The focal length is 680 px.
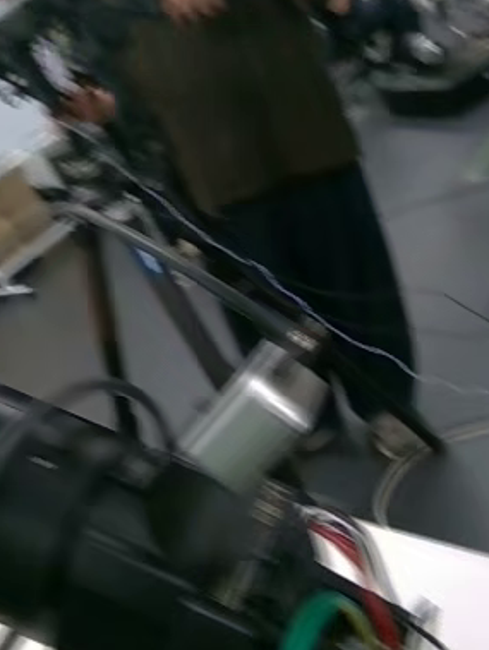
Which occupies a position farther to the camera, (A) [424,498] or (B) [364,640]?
(A) [424,498]

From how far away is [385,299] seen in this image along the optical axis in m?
1.50

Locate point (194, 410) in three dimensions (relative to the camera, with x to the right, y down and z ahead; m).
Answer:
(-0.184, 0.317, 2.475)

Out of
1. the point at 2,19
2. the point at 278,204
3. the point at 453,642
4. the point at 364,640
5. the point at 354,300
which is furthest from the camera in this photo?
the point at 354,300

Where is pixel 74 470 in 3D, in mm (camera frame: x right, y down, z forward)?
(-59, 51, 231)

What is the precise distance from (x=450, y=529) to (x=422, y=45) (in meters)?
3.57

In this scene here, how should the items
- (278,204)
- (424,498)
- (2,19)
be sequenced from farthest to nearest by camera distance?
(424,498), (278,204), (2,19)

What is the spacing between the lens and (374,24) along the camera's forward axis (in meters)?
4.46

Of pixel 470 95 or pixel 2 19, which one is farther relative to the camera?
pixel 470 95

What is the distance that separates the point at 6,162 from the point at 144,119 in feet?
13.05

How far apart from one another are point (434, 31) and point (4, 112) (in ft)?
9.30

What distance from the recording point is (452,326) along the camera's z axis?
224.6 centimetres

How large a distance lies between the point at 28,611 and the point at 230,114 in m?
1.13

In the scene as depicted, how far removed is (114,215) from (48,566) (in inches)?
31.69

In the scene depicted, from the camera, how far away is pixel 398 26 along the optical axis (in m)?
4.40

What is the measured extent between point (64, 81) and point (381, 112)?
4.11m

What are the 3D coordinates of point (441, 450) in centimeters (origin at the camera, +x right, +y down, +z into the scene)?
(51.6, 33.0, 178.2)

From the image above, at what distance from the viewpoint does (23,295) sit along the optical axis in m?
4.61

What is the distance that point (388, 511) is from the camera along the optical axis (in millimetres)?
1690

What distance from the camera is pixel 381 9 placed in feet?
14.37

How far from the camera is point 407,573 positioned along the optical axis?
1.872ft

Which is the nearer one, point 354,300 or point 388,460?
point 354,300

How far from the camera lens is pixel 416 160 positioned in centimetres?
365.4
